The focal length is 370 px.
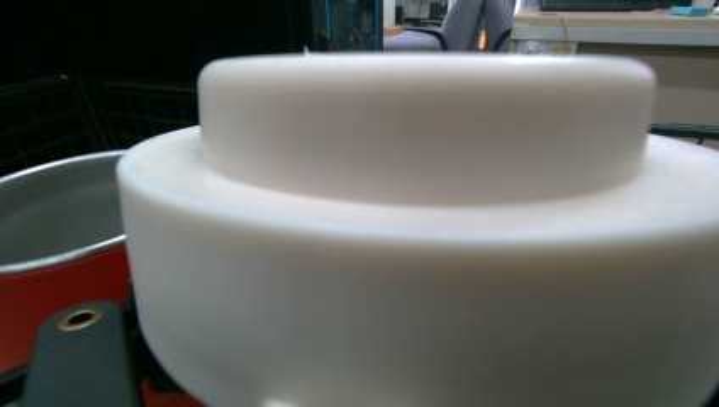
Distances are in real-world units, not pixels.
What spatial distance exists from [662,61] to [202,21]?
1.373m

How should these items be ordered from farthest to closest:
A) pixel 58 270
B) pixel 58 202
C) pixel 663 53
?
pixel 663 53 → pixel 58 202 → pixel 58 270

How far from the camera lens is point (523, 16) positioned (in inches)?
47.97

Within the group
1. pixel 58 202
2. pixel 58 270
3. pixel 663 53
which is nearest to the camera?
pixel 58 270

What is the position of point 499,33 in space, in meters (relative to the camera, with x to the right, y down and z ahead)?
(1.200, -1.454, 3.103)

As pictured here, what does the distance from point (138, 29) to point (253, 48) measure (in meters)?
0.346

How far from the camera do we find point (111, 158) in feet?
0.504

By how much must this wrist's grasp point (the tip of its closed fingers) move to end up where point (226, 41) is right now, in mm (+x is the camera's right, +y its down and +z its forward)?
(-435, -536, 1073)

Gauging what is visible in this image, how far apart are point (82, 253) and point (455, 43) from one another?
330.4cm

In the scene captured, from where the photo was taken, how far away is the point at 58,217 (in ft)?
0.482

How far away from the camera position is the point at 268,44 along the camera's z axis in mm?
1149

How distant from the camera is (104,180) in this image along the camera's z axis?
6.01 inches

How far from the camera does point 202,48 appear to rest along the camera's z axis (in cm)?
113.0

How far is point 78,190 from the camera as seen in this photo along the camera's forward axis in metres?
0.149

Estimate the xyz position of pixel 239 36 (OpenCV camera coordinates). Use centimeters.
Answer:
(-37.4, -53.4, 116.2)

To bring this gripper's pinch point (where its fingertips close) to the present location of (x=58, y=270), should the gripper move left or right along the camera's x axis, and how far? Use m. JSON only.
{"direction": "left", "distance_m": 0.086}

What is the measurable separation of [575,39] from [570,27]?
39 mm

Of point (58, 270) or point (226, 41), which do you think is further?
point (226, 41)

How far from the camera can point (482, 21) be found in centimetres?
312.7

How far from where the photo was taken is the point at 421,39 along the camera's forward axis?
9.766 feet

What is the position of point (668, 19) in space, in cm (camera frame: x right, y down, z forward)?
(90.1, -53.6, 106.0)

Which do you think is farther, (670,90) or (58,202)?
(670,90)

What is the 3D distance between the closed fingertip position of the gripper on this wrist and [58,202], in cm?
13.4

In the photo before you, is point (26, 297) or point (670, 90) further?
point (670, 90)

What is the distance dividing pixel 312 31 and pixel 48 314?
125.8 centimetres

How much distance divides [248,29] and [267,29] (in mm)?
67
